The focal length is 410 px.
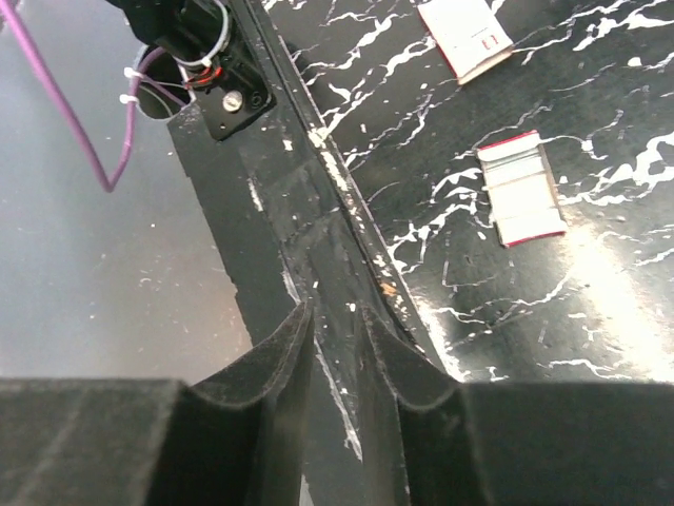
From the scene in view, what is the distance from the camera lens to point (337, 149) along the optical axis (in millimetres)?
332

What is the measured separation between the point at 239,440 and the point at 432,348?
262 mm

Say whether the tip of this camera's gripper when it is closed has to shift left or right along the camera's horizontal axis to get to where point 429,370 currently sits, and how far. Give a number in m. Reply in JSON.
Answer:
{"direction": "right", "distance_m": 0.021}

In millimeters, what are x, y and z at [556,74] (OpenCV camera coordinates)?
(147, -123, 274)

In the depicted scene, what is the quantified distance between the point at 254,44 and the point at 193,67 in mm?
60

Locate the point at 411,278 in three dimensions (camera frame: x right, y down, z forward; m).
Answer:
(0.054, 0.016, 0.301)

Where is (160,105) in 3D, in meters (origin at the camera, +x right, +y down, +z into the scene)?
(-0.178, -0.152, 0.412)

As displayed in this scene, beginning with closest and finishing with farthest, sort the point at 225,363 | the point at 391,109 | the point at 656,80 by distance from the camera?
the point at 656,80 < the point at 391,109 < the point at 225,363

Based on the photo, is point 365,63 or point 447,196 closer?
point 447,196

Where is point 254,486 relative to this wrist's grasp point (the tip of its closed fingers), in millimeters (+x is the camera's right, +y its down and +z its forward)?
(-10, 11, -94)

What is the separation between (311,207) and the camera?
1.118 feet

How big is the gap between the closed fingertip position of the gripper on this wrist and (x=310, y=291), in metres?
0.19

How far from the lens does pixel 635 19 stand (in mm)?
259

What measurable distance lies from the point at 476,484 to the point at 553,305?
0.882ft

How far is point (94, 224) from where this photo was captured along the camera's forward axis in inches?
17.21

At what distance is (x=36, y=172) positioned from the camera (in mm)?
484

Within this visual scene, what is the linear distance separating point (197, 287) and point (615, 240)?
326mm

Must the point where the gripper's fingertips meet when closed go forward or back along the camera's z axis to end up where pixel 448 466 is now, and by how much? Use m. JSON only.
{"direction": "back", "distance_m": 0.115}

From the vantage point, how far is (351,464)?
30.4cm

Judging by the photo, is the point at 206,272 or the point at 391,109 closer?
the point at 391,109

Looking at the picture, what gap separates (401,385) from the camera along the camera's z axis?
0.249ft

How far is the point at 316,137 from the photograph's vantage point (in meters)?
0.34

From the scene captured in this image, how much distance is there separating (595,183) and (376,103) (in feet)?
0.54

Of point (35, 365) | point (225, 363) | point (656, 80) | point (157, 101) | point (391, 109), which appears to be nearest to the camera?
point (656, 80)

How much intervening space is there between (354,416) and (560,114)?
257 mm

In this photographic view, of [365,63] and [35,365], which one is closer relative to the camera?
[365,63]

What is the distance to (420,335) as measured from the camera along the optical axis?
0.974ft
